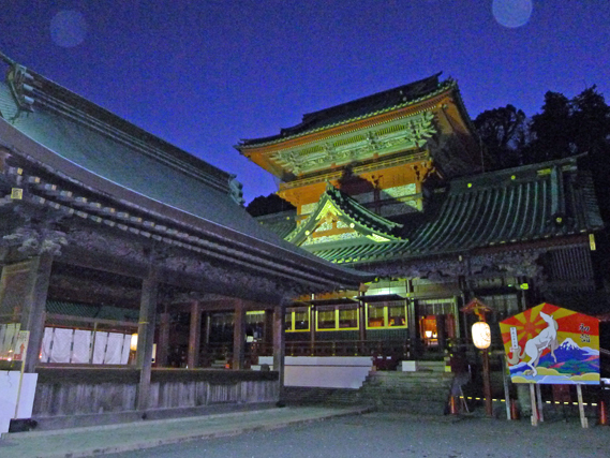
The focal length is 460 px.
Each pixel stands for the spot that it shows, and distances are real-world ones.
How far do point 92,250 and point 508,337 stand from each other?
34.9ft

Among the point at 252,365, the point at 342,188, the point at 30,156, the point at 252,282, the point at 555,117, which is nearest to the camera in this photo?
the point at 30,156

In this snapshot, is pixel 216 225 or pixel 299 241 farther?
pixel 299 241

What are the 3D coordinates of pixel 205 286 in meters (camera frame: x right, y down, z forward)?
(-2.60, 1.51, 11.95)

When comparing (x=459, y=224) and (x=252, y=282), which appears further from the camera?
(x=459, y=224)

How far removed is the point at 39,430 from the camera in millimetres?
8049

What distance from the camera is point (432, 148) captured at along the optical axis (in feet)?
72.5

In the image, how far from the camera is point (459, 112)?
68.3 feet

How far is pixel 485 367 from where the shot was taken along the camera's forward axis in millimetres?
13872

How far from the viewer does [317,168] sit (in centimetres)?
2480

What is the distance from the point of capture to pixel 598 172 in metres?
32.0

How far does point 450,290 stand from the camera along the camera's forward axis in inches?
738

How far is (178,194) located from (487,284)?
12.9 metres

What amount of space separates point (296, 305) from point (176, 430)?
12.9m

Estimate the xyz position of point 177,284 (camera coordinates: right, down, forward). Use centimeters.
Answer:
(-313, 137, 1120)

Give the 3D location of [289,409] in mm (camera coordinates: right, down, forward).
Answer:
(-465, 5519, 14117)

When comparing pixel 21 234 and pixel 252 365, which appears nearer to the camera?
pixel 21 234

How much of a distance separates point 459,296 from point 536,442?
30.7 ft

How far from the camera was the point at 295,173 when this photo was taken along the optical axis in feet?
83.6

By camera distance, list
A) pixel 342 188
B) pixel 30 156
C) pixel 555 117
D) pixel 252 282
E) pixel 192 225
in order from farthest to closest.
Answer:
pixel 555 117 > pixel 342 188 > pixel 252 282 > pixel 192 225 > pixel 30 156

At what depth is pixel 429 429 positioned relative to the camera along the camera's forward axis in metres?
11.1

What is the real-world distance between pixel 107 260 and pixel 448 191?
54.8 ft

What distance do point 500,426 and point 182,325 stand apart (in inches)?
564
